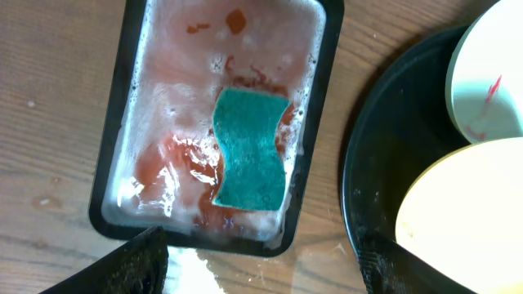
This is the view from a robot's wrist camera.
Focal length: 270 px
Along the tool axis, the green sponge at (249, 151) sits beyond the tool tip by 172 millimeters.
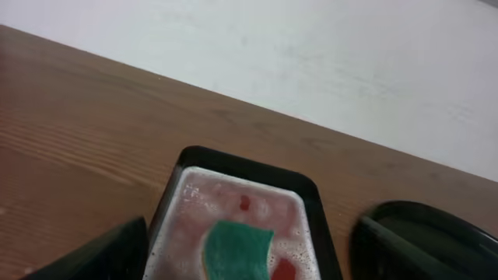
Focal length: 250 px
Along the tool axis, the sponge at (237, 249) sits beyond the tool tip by 98 millimeters.
